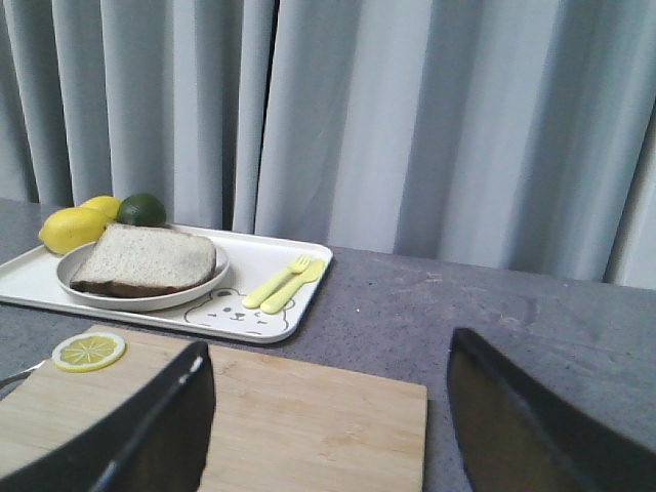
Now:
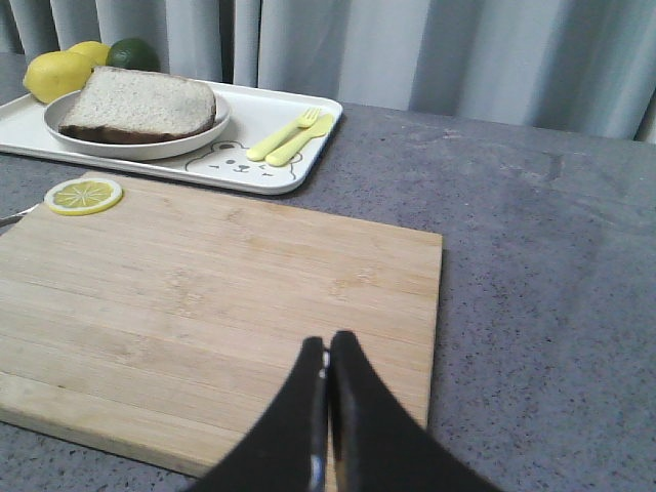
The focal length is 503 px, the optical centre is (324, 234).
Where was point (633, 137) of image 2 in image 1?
[602, 279]
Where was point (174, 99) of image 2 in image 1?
[178, 253]
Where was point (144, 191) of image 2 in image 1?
[145, 344]
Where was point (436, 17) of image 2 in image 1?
[413, 176]
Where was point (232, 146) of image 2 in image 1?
[229, 293]
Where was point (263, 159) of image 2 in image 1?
[258, 306]
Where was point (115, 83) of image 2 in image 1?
[125, 240]
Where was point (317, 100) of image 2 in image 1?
[308, 246]
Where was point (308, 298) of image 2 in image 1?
[298, 459]
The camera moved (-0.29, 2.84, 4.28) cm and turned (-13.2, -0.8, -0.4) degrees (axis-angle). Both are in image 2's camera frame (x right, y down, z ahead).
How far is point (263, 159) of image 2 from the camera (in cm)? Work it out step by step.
Match in image 1: (258, 306)
Lens distortion: small
Corrected for the turn = (258, 306) rotated by (13.2, 0.8, 0.4) degrees = (265, 189)
Parallax in y = 189 - 159 = 30 px
Pixels from centre = 189 - 234 = -45 px
Depth = (focal length · move down - pixels from centre · move ahead) / parallax = (503 · 2.84 - (-45) · 4.28) / 30 = (1428.52 - (-192.6)) / 30 = 1621.12 / 30 = 54.0 cm
